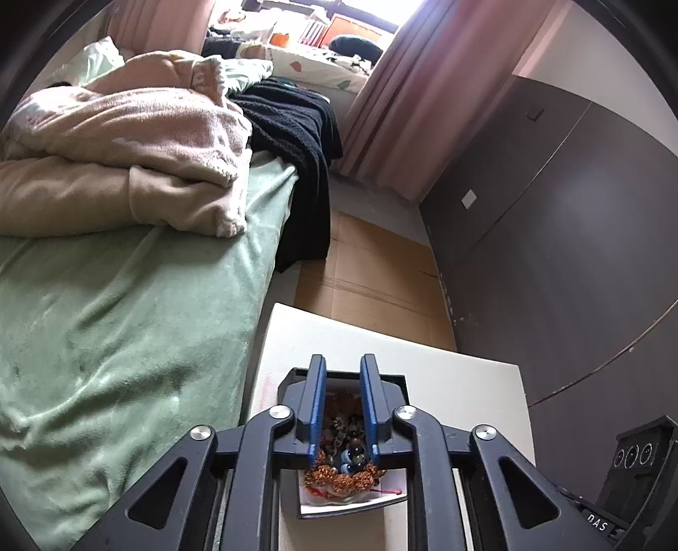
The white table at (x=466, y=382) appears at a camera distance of 12.8 inches.
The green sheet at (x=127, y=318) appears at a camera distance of 7.6 inches.
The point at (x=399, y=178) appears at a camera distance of 57.1 inches.
